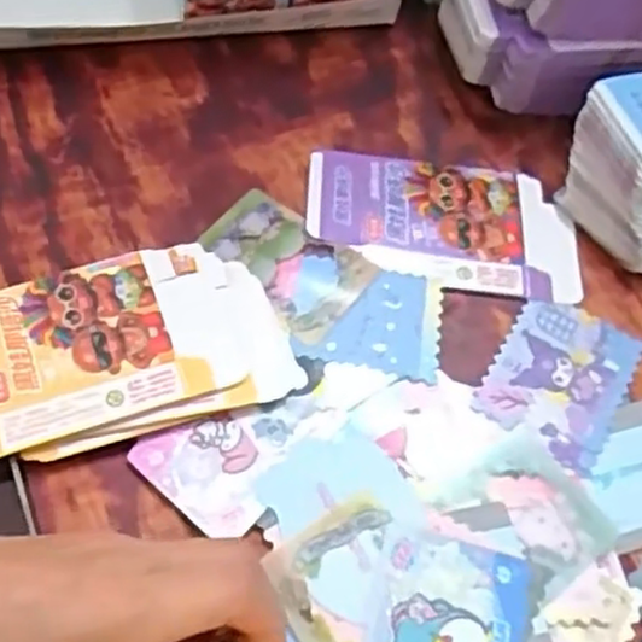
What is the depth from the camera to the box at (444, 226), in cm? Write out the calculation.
Opposite edges: (305, 207), (577, 243)
True size parallel to the image plane: about 15.1 cm
Size in pixels = sqrt((577 - 305)^2 + (243 - 207)^2) = 274 px
Focal length: about 880 px
Distance from the camera = focal length * true size / size in pixels = 880 * 15.1 / 274 = 48.5 cm
